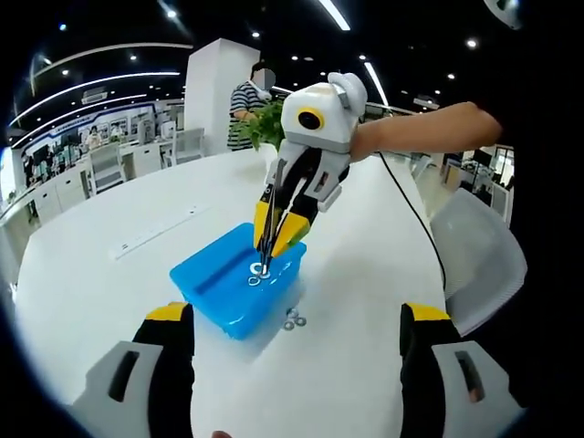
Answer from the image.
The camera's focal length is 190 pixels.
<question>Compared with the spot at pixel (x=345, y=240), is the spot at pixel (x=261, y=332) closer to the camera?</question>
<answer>yes</answer>
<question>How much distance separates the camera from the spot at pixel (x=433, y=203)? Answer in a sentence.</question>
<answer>The spot at pixel (x=433, y=203) lies at roughly 271.9cm from the camera.</answer>
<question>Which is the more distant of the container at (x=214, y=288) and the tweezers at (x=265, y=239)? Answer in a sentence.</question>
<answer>Of the container at (x=214, y=288) and the tweezers at (x=265, y=239), the one farther from the camera is the container.</answer>
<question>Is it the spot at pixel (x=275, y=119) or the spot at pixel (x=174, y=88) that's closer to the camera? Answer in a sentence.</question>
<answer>Between the spot at pixel (x=275, y=119) and the spot at pixel (x=174, y=88), the one closer to the camera is the spot at pixel (x=275, y=119).</answer>
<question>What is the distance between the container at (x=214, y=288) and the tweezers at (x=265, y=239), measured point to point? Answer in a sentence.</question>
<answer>The container at (x=214, y=288) and the tweezers at (x=265, y=239) are 13.9cm apart.</answer>
